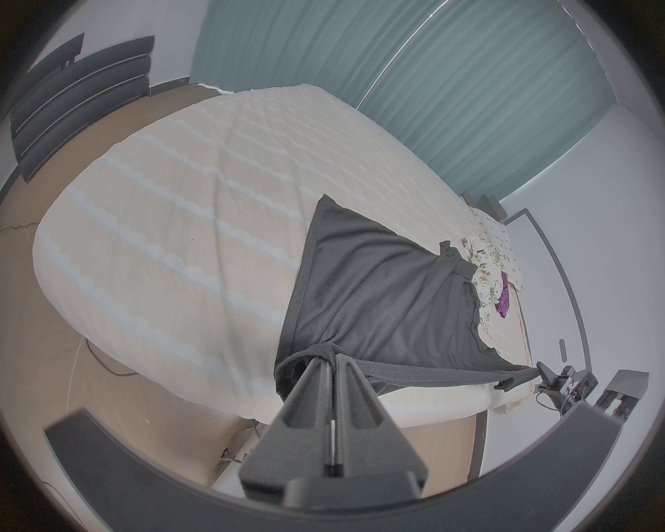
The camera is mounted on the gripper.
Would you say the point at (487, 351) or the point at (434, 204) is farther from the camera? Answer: The point at (434, 204), it's more distant.
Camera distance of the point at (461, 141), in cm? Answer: Close to 115.1 cm.
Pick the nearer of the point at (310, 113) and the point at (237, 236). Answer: It's the point at (237, 236).
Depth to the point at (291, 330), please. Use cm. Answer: 19.3 cm, roughly.
